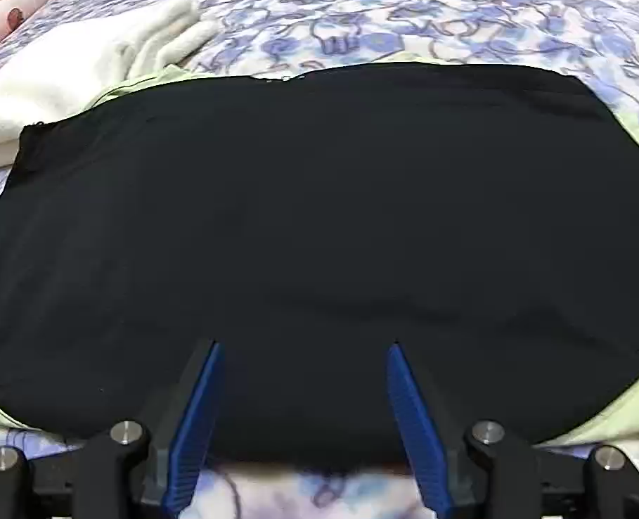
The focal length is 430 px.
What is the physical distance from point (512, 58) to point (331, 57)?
7.30 inches

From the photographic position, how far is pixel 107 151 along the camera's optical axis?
0.318 metres

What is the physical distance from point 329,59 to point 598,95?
0.878 feet

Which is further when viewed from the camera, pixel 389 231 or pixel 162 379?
pixel 389 231

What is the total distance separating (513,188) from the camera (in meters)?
0.254

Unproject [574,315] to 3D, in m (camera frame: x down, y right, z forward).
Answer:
(0.031, 0.137, 0.202)

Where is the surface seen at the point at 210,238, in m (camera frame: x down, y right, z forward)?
(-0.013, -0.067, 0.259)

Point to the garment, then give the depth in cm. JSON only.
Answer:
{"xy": [325, 246], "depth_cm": 24.8}

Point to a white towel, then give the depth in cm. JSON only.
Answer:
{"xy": [93, 63], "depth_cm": 38.8}

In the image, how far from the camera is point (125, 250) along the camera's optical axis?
261 millimetres

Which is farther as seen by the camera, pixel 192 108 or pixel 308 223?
pixel 192 108

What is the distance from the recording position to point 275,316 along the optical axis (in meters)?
0.230

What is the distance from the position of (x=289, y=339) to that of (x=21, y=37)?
1.061 meters

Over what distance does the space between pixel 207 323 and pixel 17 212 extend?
22.9 centimetres

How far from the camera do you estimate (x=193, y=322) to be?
23.1cm

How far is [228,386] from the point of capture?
0.211 m

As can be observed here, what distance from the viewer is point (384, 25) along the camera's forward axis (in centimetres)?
43.3

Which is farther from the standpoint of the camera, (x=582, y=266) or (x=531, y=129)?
(x=531, y=129)

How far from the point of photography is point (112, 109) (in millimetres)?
334
